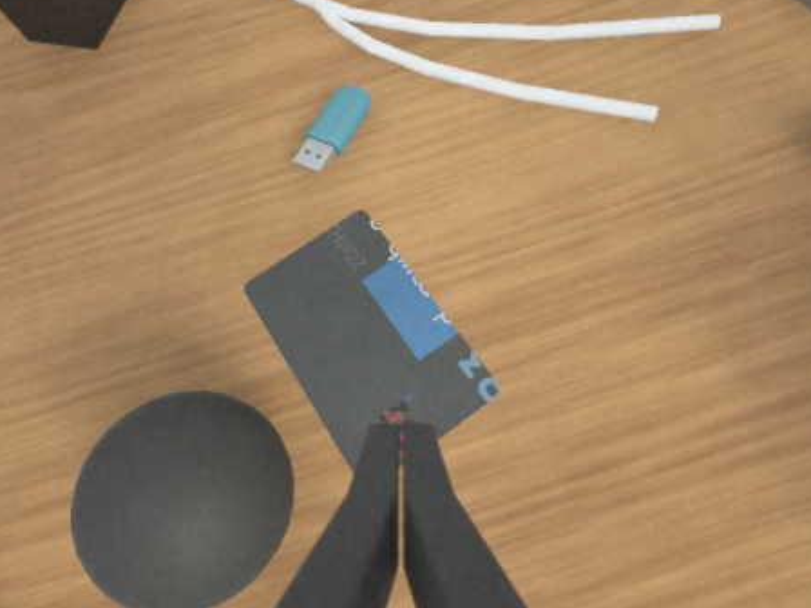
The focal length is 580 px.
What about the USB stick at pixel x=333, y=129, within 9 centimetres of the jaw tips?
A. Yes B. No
B.
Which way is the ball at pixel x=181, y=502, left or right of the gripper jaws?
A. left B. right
A.
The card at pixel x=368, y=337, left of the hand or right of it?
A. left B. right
A.
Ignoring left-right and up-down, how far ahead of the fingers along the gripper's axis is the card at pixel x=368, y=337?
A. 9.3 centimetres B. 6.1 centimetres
A.
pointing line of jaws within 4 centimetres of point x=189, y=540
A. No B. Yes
A.
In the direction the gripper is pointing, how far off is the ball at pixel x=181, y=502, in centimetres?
2.2 centimetres.
